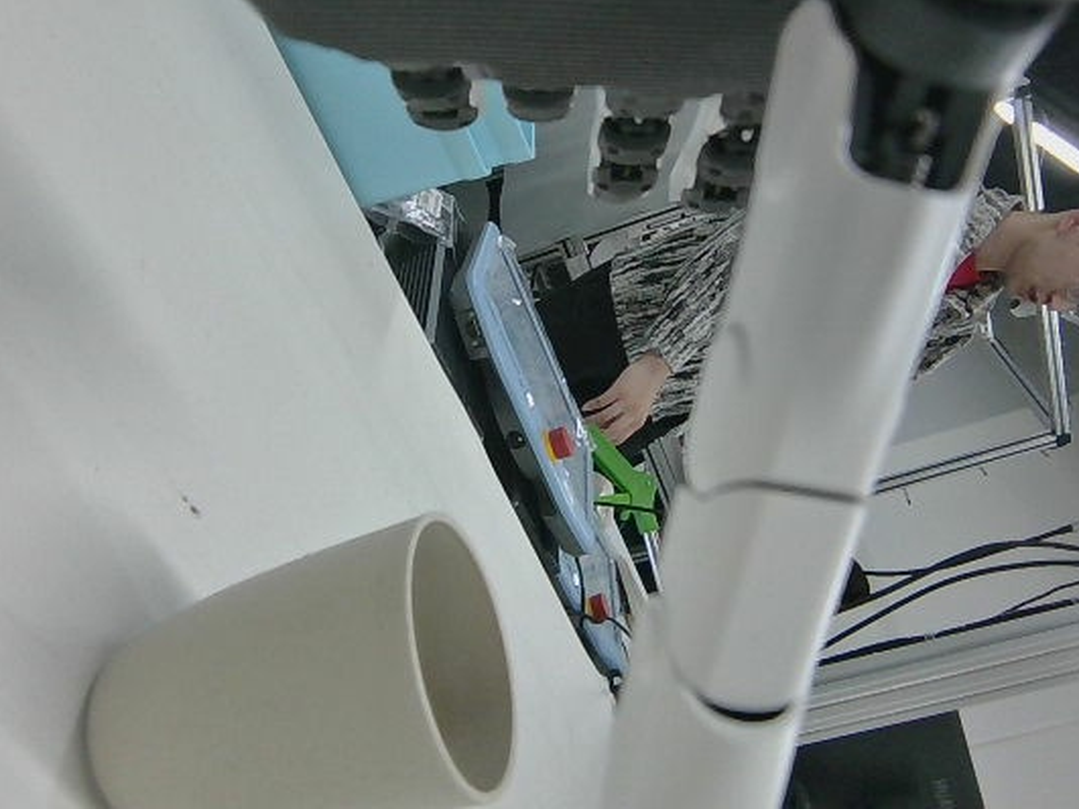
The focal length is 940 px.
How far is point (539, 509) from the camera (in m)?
0.853
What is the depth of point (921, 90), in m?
0.076
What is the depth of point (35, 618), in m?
0.257
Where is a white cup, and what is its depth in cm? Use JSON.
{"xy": [342, 677], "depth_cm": 23.1}
